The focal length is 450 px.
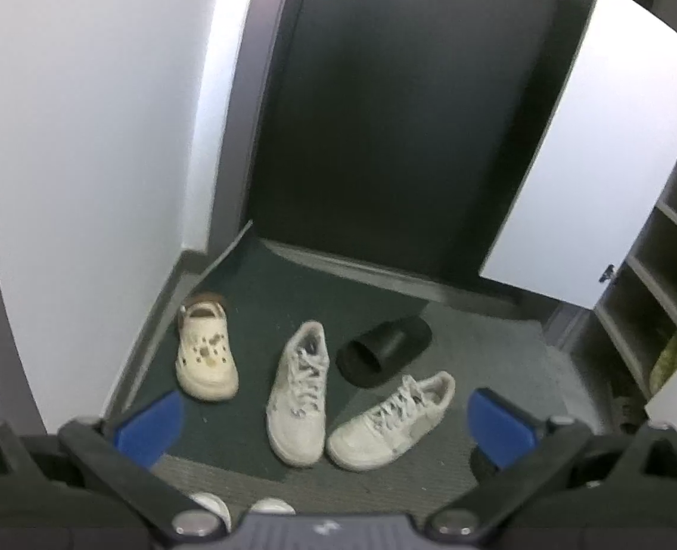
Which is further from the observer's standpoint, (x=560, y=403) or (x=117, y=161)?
(x=560, y=403)

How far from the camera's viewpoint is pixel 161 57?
1.762 feet

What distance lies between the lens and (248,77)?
789mm

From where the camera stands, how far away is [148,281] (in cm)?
77.0

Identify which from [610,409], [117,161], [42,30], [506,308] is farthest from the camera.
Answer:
[506,308]

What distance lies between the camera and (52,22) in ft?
0.82

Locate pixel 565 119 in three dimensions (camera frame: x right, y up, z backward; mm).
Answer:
(485, 334, -817)

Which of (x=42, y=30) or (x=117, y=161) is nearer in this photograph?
(x=42, y=30)

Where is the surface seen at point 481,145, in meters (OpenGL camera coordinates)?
(0.367, 0.334, -1.063)

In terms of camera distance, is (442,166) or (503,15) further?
(442,166)

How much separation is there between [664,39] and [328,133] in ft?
2.81

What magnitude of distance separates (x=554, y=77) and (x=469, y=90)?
0.779 ft

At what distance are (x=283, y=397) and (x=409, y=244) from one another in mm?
638

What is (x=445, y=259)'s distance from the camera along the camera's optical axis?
1251 millimetres

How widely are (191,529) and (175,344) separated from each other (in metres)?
0.83

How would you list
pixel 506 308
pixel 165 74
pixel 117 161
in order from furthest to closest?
pixel 506 308
pixel 165 74
pixel 117 161

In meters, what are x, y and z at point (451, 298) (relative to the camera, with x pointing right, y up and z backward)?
(0.322, -0.067, -1.237)

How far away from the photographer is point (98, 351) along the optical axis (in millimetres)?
554

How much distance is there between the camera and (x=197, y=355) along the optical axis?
2.444 feet

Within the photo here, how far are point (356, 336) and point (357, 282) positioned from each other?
0.693 ft

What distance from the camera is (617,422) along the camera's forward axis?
0.96 m

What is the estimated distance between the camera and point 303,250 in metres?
1.23

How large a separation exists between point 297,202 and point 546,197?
62.7 cm
